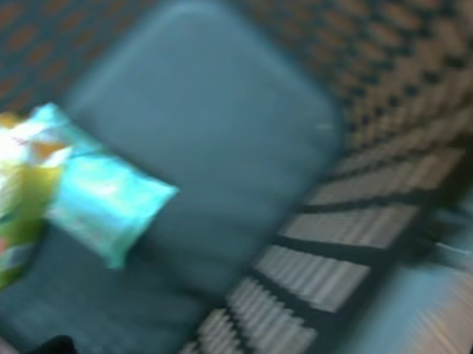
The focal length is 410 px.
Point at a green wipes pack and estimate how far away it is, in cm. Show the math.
Pixel: (110, 199)
Edge pixels: (52, 223), (106, 150)
Span in pixels = √((106 - 52)² + (223 - 150)²) = 91 px
Actual span ≈ 7.8 cm
Depth = focal length · actual span / span in pixels = 410 · 7.8 / 91 = 35.1 cm
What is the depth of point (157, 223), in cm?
37.3
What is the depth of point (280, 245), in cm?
33.8
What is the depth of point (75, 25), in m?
0.32
